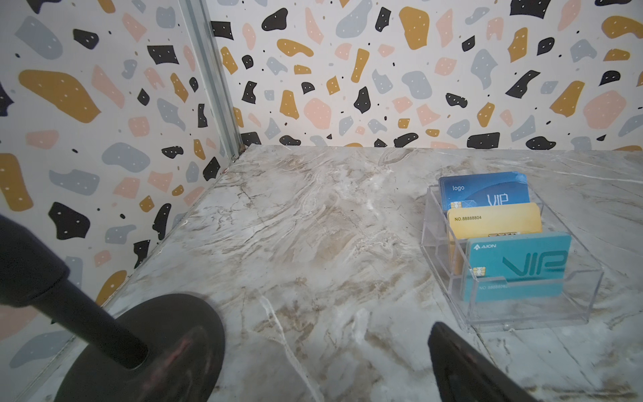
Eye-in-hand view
Query: If the golden-yellow credit card at (505,219) slid a bit leftward in the camera's view, would the room between it and the gripper become smaller or larger?
Result: smaller
Query: Because of the teal card at (525,258), which side of the frame is the safe lane, left or right?
Result: left
